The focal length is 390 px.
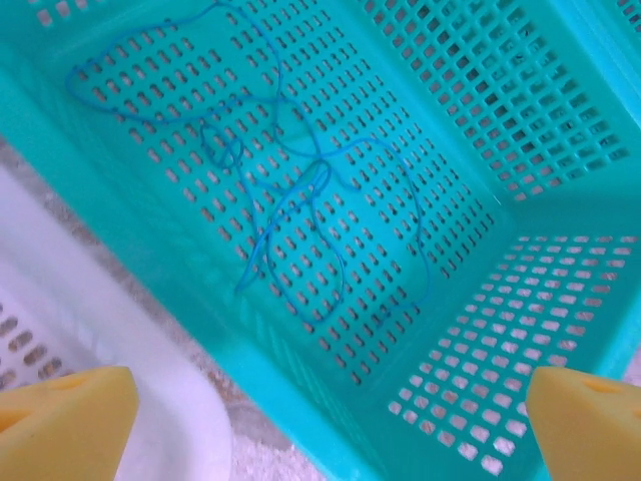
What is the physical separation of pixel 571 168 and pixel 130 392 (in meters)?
0.284

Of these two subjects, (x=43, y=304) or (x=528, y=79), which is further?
(x=528, y=79)

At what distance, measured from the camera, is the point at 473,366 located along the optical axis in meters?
0.233

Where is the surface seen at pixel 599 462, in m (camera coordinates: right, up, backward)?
(0.050, -0.040, -0.071)

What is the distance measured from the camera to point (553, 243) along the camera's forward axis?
10.52 inches

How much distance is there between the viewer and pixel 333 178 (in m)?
0.265

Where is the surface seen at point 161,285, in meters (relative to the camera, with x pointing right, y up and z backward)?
(-0.052, -0.014, -0.124)

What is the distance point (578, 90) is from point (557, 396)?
22.0 centimetres

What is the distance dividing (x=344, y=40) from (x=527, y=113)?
0.139 meters

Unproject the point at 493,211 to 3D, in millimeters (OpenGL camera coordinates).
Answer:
(131, 23, -307)

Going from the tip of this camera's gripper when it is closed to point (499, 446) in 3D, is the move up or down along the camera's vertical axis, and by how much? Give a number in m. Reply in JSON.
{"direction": "down", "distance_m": 0.060}

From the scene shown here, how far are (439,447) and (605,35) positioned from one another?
0.247m

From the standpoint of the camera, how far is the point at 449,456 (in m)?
0.188

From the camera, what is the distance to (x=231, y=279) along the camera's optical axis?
22.6cm

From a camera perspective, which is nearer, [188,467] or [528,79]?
[188,467]

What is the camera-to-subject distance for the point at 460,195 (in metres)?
0.302

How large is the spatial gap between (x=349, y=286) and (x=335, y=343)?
37 mm

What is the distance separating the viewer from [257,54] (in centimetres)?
26.1

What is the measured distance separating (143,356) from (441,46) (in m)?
0.261

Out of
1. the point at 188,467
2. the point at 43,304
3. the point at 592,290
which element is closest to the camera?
the point at 188,467

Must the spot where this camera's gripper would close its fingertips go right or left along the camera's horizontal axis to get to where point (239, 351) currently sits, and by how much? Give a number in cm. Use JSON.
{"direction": "left", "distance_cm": 2.9}

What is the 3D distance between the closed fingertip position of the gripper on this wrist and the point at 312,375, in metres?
0.125

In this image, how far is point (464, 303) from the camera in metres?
0.273

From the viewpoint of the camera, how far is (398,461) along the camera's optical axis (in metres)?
0.185

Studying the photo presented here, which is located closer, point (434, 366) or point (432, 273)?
point (434, 366)

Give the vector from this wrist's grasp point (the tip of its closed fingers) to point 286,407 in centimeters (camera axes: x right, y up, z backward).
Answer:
(-1.4, -2.0, -3.8)

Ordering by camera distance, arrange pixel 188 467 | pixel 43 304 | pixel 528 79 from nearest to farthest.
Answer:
1. pixel 188 467
2. pixel 43 304
3. pixel 528 79
